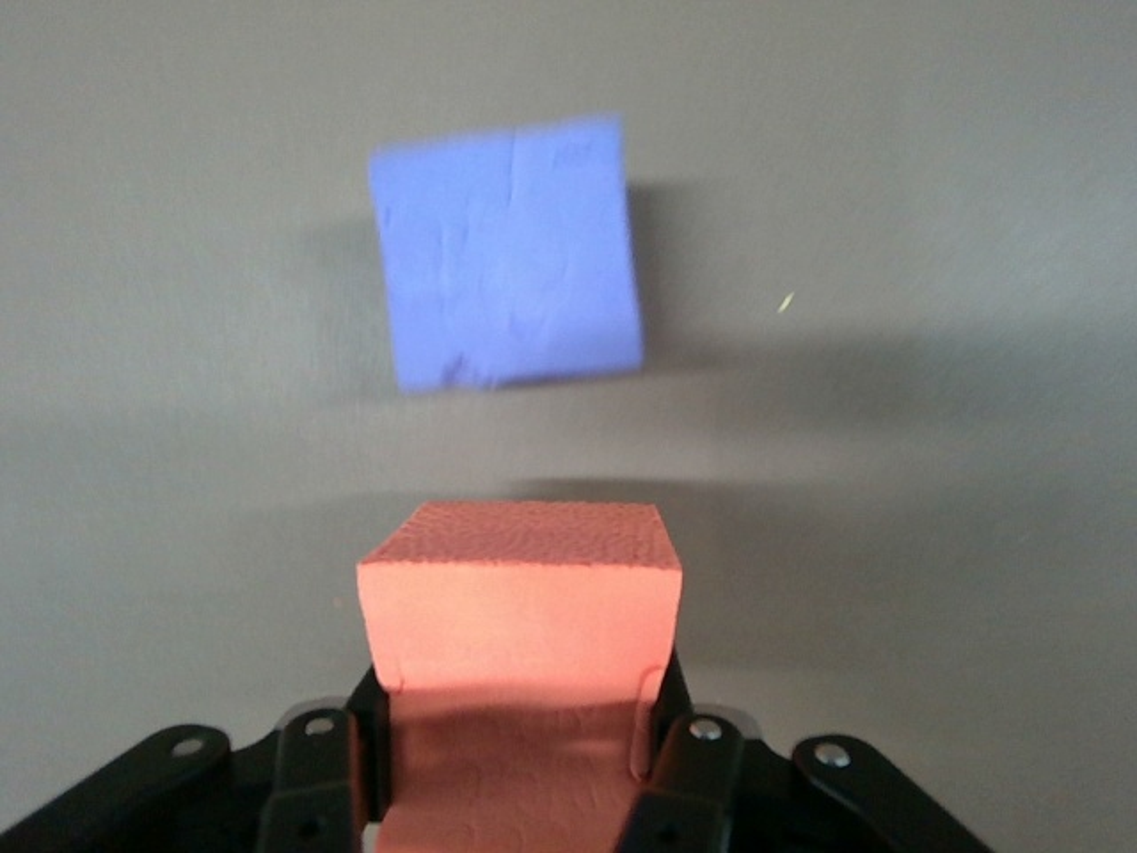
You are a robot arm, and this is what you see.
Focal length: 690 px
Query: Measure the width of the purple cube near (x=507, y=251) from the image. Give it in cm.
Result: roughly 6 centimeters
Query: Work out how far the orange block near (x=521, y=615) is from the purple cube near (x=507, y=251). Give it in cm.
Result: They're about 9 centimeters apart.
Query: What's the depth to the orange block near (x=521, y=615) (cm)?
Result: Roughly 12 centimeters.
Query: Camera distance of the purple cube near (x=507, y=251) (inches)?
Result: Close to 7 inches.
